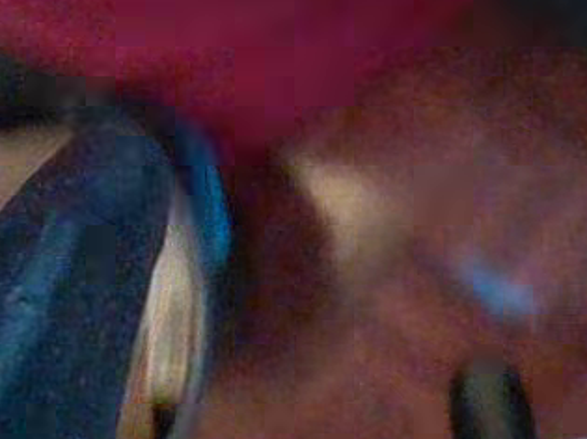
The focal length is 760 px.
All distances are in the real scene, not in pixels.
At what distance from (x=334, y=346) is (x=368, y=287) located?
0.059 metres

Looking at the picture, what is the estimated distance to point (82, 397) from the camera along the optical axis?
0.073m

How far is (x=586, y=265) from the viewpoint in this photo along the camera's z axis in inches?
25.06

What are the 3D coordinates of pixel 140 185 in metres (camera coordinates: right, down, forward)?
(-0.017, -0.004, 0.087)

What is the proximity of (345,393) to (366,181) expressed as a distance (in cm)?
18.5

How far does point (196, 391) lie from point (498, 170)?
1.174ft

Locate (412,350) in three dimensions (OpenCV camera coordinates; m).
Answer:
(0.103, 0.113, 0.659)

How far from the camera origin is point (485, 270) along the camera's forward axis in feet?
2.136

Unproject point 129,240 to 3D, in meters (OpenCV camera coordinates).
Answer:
(-0.018, 0.002, 0.082)

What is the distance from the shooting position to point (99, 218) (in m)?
0.078

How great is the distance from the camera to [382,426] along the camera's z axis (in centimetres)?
66.2

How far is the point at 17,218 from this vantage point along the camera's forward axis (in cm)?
7.5

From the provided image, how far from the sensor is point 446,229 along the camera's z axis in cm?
65.7

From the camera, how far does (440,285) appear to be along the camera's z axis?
0.657 metres

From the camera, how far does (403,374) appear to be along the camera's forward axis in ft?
2.166
